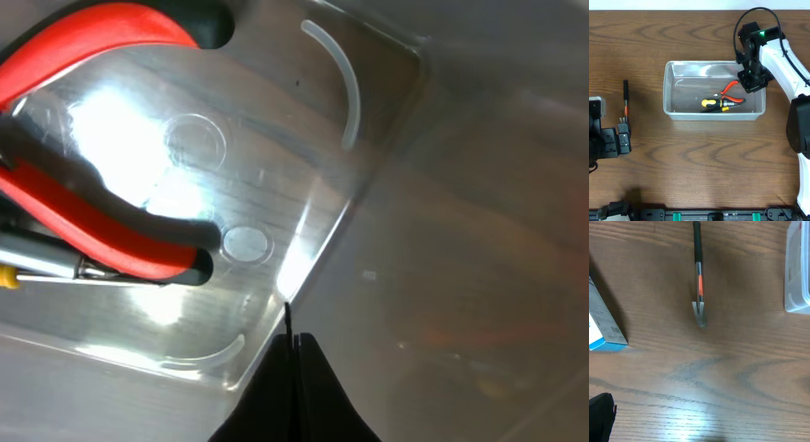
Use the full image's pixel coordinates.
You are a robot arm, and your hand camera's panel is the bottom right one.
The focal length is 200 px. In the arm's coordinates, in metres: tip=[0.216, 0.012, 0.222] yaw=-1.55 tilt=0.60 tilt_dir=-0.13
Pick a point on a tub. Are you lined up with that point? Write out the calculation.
Tub: at (796, 282)
Going straight down, the gripper lands at: (709, 372)
Offset right in the image ≈ 0.117 m
Offset up in the image ≈ 0.129 m
Image right, in the arm's axes = (cos(yaw), sin(yaw)) = (cos(-1.55), sin(-1.55)) = (0.021, -1.000)
Image up, in the arm's axes = (-sin(yaw), cos(yaw)) = (1.000, 0.021)
Move = offset right * image right + offset up * image up = 0.117 * (0.021, -1.000) + 0.129 * (1.000, 0.021) = (0.131, -0.114) m
New position = tip + move = (0.216, 0.012) + (0.131, -0.114) = (0.347, -0.102) m
Distance to move = sqrt(0.131^2 + (-0.114)^2) = 0.174 m
Lined up (within 0.02 m)? 0.174 >= 0.02, so no
